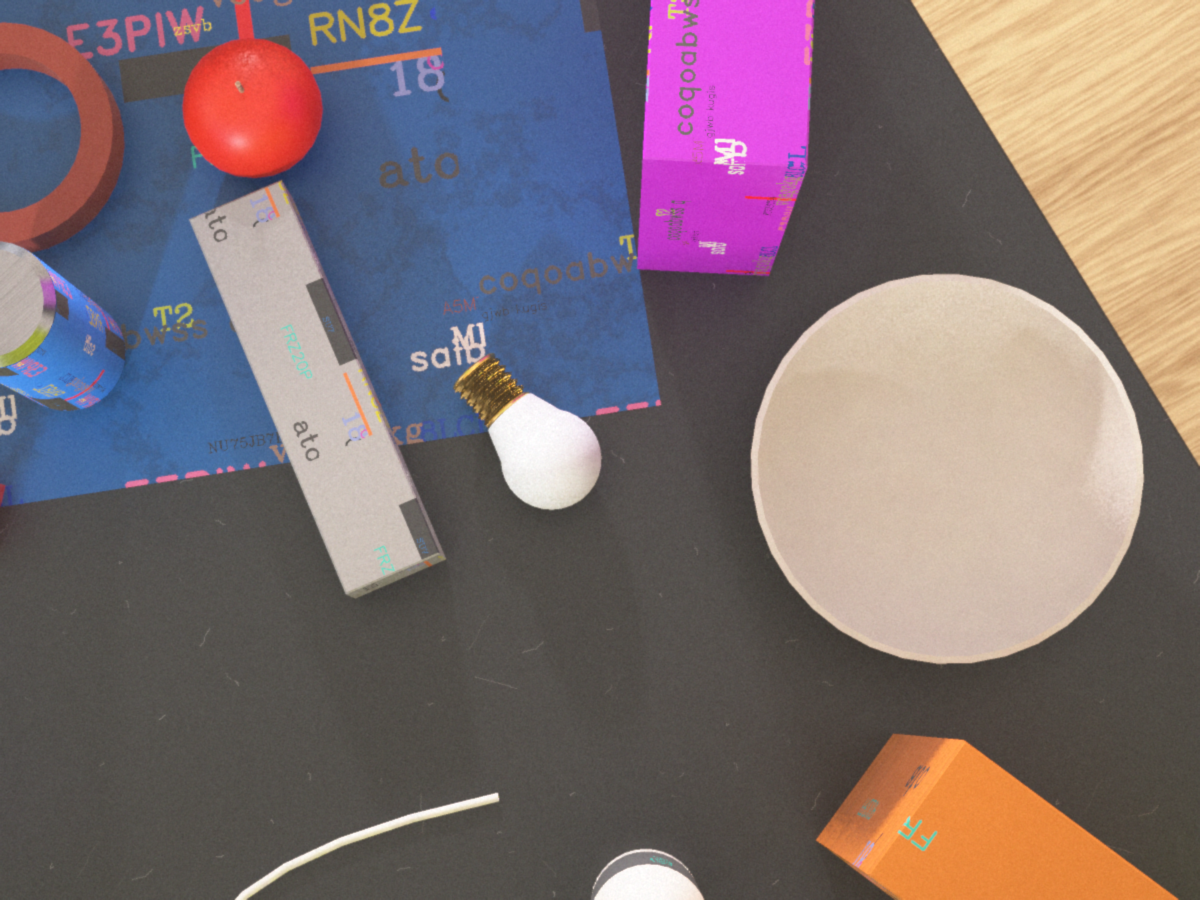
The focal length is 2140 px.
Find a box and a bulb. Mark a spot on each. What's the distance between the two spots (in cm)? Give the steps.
Box: pixel (317, 390), depth ≈ 96.6 cm
Bulb: pixel (532, 437), depth ≈ 95.6 cm
Offset in the image plane ≈ 10.0 cm
Depth offset = 96.6 − 95.6 = 1.0 cm
Straight-line distance = √(offset in the image plane² + depth offset²) = √(10.0² + 1.0²) = 10.0 cm
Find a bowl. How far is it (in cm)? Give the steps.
Position in the image: (947, 468)
Edge pixels: (752, 476), (1142, 461)
Span in pixels = √((1142 − 752)² + (476 − 461)²) = 390 px
Real span ≈ 17.1 cm
Depth = focal length × real span / span in pixels = 2140 × 17.1 / 390 = 93.8 cm
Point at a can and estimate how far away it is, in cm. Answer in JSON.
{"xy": [54, 336], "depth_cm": 88.4}
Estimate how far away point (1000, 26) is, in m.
1.983
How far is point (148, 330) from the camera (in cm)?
100.6
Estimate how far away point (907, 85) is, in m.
1.018
